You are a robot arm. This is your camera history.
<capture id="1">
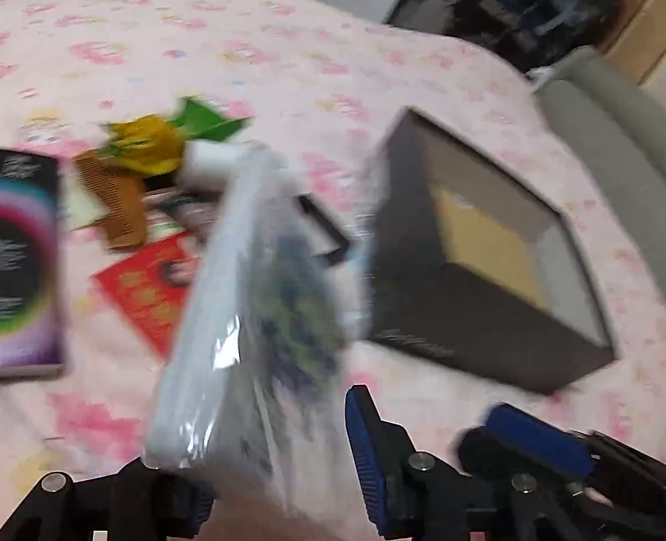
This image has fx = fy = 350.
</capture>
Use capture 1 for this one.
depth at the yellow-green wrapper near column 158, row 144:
10.2in
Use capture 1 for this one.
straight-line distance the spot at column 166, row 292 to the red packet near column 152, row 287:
0.4in
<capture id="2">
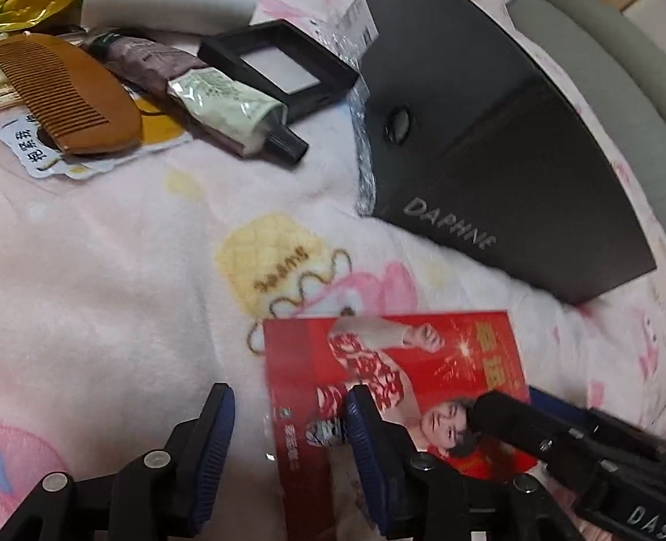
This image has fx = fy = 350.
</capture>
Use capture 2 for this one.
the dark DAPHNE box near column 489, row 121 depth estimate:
4.7in
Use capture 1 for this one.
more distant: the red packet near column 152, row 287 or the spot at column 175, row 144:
the spot at column 175, row 144
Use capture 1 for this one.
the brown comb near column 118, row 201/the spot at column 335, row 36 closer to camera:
the brown comb near column 118, row 201
